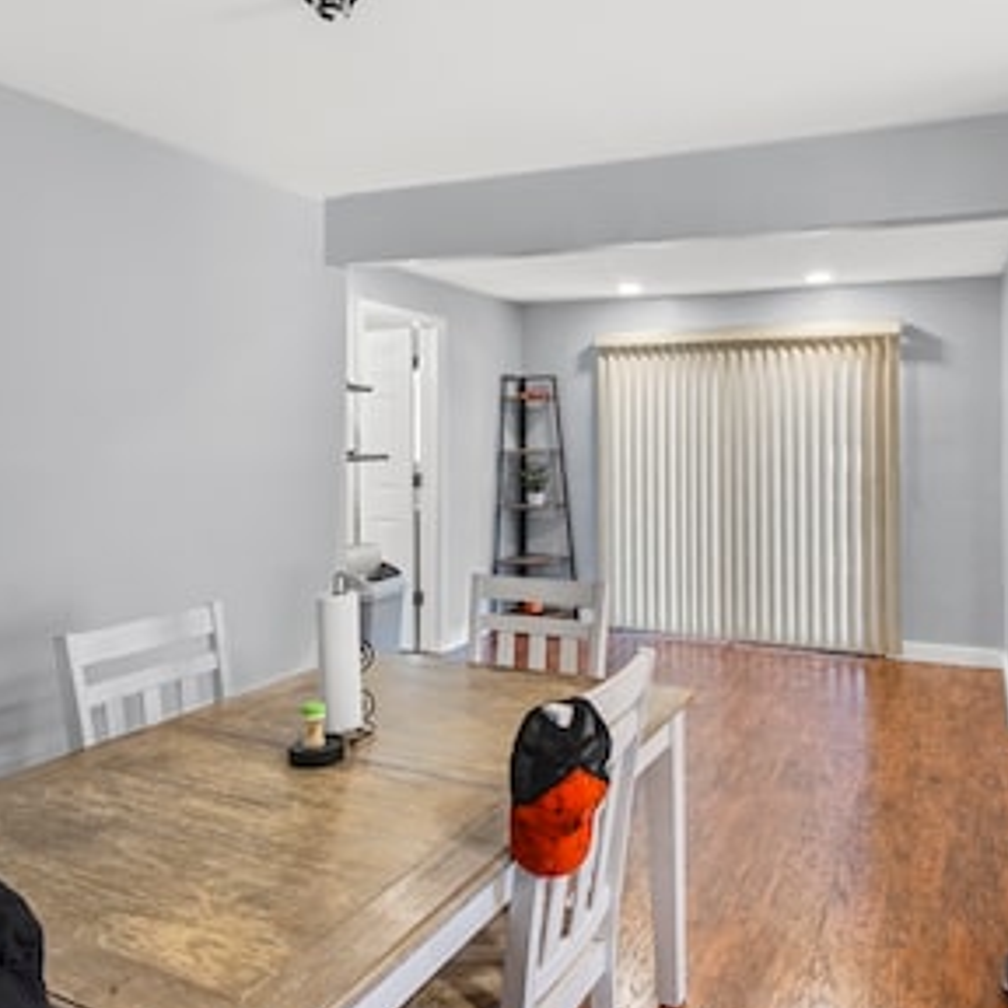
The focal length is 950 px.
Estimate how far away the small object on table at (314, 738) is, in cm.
184.1
